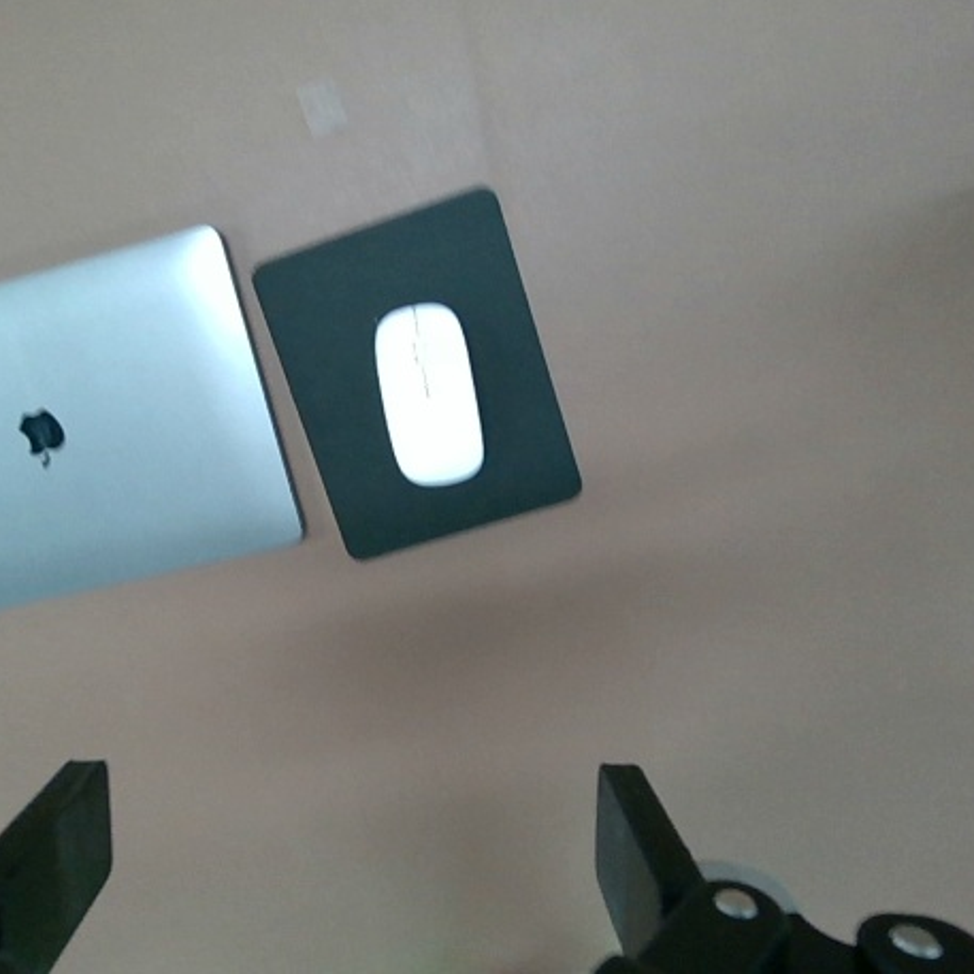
is it lined up with the mouse located at <433, 395> within 40 millimeters or not
Yes or no? no
Distance from the jaw tips to the mouse located at <433, 395> along the approach axis (millimetres)? 365
